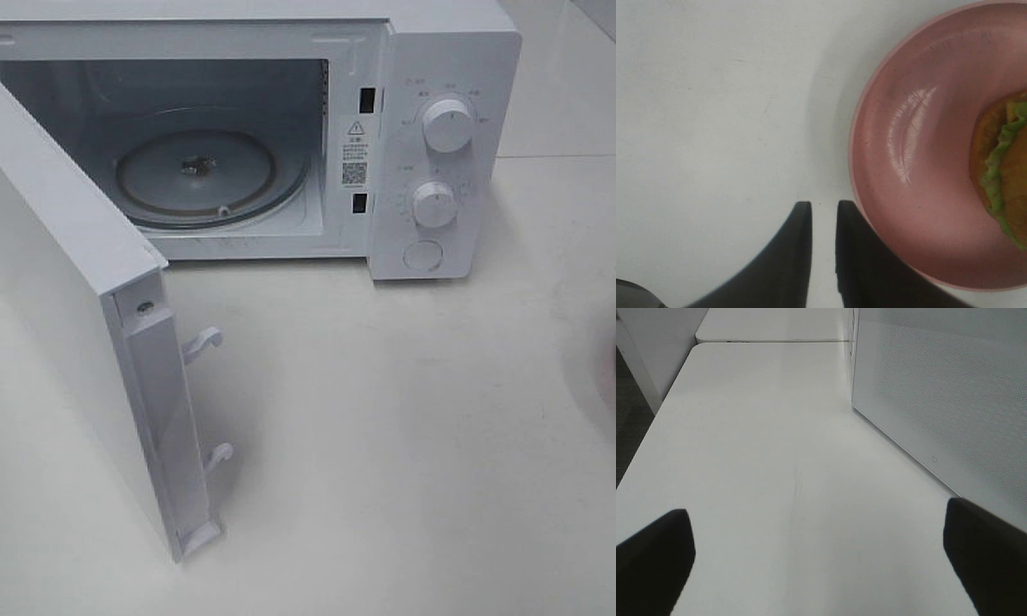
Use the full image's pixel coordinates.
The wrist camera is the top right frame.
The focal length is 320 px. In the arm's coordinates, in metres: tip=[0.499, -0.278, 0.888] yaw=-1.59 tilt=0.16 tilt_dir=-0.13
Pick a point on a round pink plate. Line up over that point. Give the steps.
Round pink plate: at (917, 148)
Where the gripper would land: (814, 144)
Error right in the picture: about 0.082 m
Error up in the picture: about -0.001 m
Picture right, in the arm's axes = (cos(yaw), sin(yaw)) = (cos(-1.59), sin(-1.59)) = (-0.019, -1.000)
Picture up, in the arm's axes = (-sin(yaw), cos(yaw)) = (1.000, -0.019)
Move = error right * picture right + error up * picture up = 0.082 * (-0.019, -1.000) + (-0.001) * (1.000, -0.019) = (-0.003, -0.082) m
Target = tip + move = (0.499, -0.278) + (-0.003, -0.082) = (0.496, -0.360) m
Length of the move = sqrt((-0.003)^2 + (-0.082)^2) = 0.082 m
Lined up before the move (within 0.02 m)? 0.082 >= 0.02, so no
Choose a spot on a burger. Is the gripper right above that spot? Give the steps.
Burger: at (1007, 166)
Where the gripper would land: (814, 144)
Error right in the picture: about 0.114 m
Error up in the picture: about 0.003 m
Picture right, in the arm's axes = (cos(yaw), sin(yaw)) = (cos(-1.59), sin(-1.59)) = (-0.019, -1.000)
Picture up, in the arm's axes = (-sin(yaw), cos(yaw)) = (1.000, -0.019)
Move = error right * picture right + error up * picture up = 0.114 * (-0.019, -1.000) + 0.003 * (1.000, -0.019) = (0.001, -0.114) m
Target = tip + move = (0.499, -0.278) + (0.001, -0.114) = (0.500, -0.392) m
Length of the move = sqrt(0.001^2 + (-0.114)^2) = 0.114 m
Lined up (within 0.02 m)? 0.114 >= 0.02, so no
